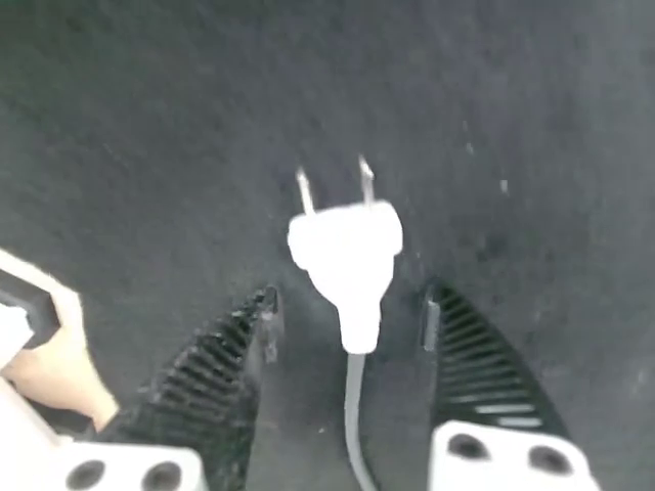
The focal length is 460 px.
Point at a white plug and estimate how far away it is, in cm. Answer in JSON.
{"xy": [346, 246], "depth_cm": 11.4}
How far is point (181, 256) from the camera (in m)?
0.120
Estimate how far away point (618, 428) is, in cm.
14.1
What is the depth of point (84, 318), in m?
0.132
